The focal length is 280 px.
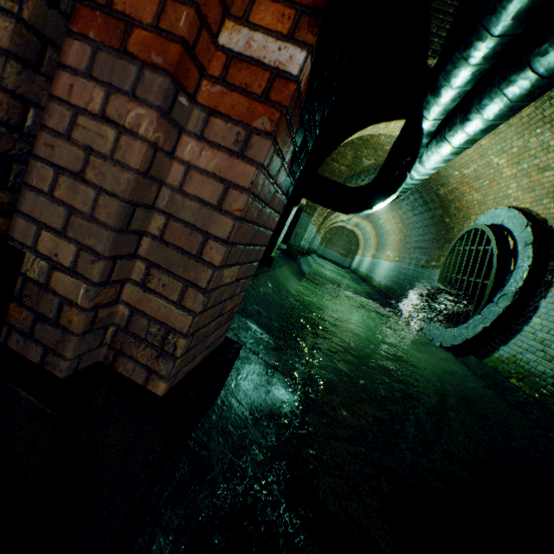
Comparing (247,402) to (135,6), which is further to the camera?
(247,402)

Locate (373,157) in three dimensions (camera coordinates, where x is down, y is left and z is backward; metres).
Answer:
(-3.86, -3.13, -8.98)

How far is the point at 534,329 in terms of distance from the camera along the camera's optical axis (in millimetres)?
4473

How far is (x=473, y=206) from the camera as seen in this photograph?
7410 millimetres

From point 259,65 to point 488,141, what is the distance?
6.90m

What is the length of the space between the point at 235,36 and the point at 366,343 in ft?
18.4

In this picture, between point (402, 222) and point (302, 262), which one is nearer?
point (302, 262)

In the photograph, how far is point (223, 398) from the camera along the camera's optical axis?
183cm

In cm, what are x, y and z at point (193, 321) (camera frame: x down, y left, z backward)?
(16, 30, -100)

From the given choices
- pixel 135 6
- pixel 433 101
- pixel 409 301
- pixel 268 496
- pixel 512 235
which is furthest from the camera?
pixel 409 301

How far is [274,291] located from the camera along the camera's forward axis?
5004 millimetres

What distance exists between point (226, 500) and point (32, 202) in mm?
1414

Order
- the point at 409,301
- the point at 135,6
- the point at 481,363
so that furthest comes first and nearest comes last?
the point at 409,301 → the point at 481,363 → the point at 135,6

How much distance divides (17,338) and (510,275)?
671cm

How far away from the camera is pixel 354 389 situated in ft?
10.9

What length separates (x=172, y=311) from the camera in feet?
3.32

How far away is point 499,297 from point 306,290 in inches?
162

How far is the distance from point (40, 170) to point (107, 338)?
0.61 meters

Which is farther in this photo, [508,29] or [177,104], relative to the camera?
[508,29]

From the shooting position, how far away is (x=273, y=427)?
73.0 inches

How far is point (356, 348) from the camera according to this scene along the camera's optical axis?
4992mm

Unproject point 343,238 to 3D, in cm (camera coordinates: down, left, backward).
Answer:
(-486, -836, -3497)

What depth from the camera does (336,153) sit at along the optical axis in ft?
31.1
